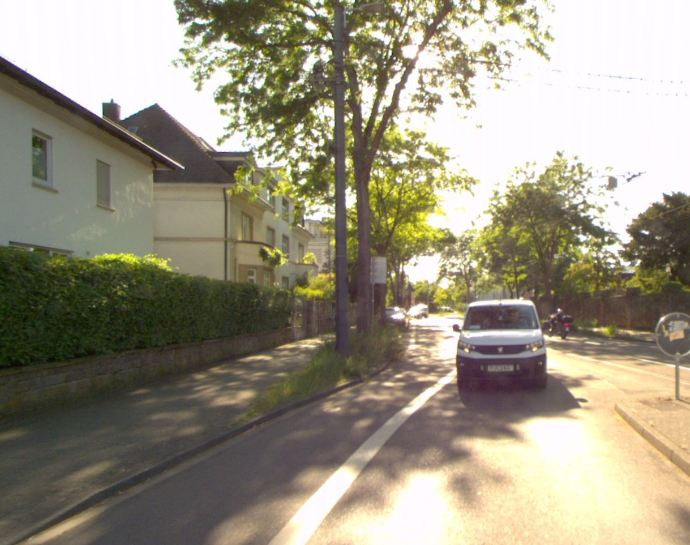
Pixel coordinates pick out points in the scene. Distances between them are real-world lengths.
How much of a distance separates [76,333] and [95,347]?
692 millimetres

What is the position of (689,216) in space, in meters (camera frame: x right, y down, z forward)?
(23.07, -3.90, 30.93)

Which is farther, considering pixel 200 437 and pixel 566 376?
pixel 566 376

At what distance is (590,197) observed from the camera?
3695 centimetres

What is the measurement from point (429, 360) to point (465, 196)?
54.7ft

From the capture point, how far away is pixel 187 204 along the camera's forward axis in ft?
99.6

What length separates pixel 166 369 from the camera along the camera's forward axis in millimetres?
11337

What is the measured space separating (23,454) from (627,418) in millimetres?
7316

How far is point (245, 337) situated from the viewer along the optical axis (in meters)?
15.9

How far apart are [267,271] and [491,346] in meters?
24.0

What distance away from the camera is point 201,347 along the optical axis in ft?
42.1

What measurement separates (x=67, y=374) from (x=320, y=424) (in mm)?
3689

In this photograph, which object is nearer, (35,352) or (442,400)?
(35,352)

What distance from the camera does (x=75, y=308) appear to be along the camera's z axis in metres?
8.51

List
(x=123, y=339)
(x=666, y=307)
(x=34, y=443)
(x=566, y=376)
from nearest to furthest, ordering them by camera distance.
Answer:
1. (x=34, y=443)
2. (x=123, y=339)
3. (x=566, y=376)
4. (x=666, y=307)

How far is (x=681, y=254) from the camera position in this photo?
30455mm

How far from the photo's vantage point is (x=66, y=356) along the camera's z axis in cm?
842

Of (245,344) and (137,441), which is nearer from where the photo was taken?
(137,441)

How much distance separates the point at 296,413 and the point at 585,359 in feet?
35.0

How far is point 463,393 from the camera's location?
9.99 metres

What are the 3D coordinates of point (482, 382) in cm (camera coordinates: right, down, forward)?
(269, 213, 949)

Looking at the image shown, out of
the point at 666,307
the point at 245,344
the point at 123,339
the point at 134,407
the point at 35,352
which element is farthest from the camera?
the point at 666,307

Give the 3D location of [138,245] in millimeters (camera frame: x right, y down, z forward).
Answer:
(-7030, -863, 20698)
